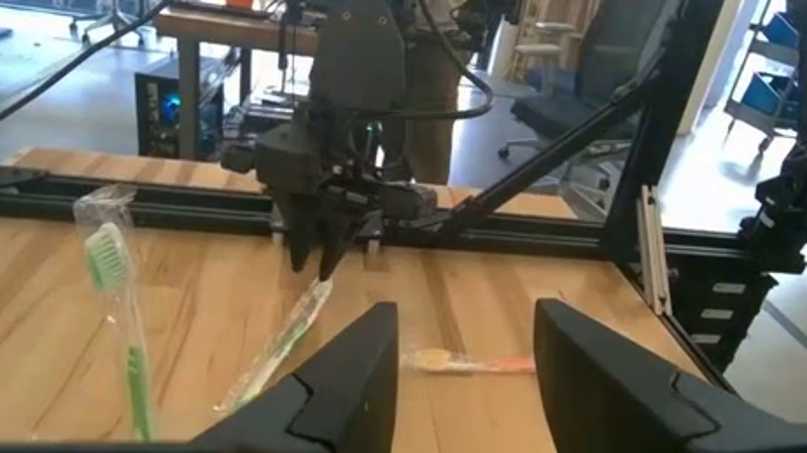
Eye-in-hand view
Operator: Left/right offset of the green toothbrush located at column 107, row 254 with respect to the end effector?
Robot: I'd say 6 in left.
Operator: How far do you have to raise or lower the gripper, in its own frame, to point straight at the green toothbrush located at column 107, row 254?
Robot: Go 2 in down.
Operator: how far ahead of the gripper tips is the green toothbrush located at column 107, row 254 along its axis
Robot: Roughly 5 in.
